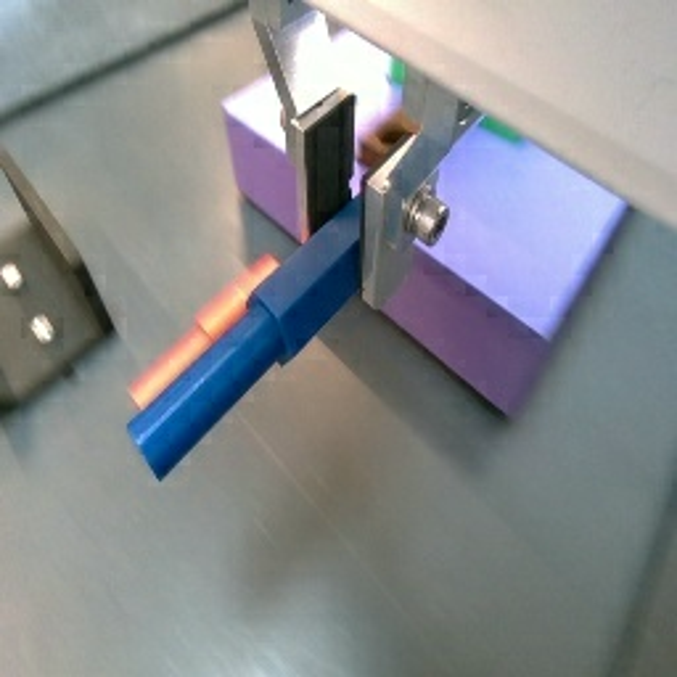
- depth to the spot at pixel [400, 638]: 16.9 cm
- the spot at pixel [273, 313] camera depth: 12.4 cm
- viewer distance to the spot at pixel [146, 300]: 26.7 cm
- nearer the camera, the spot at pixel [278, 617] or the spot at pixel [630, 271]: the spot at pixel [278, 617]
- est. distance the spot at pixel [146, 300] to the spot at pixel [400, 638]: 21.0 cm
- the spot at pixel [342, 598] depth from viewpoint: 17.7 cm
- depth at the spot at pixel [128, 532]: 19.3 cm
